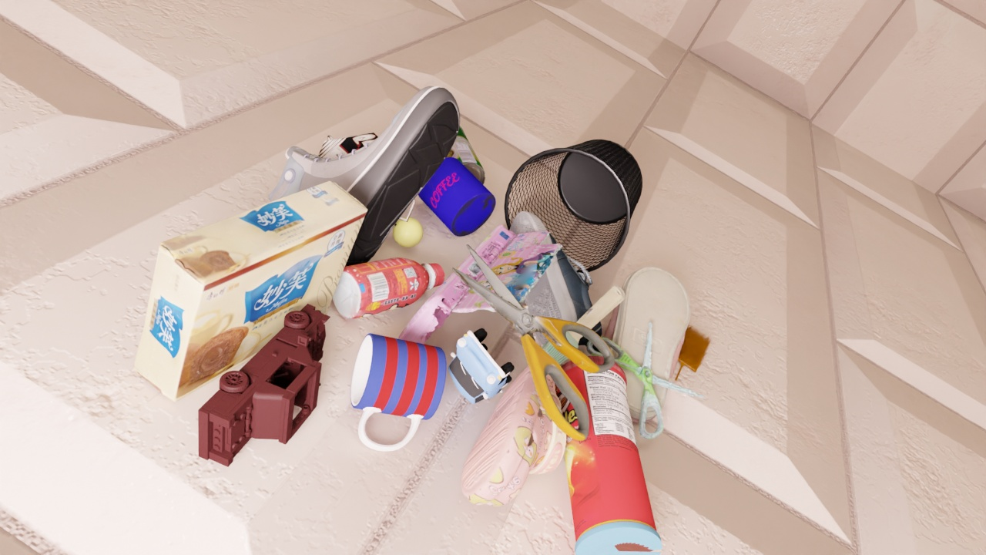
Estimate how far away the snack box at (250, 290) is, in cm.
66.6
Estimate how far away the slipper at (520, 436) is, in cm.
71.8
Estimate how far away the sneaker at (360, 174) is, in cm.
81.4
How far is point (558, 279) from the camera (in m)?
0.912
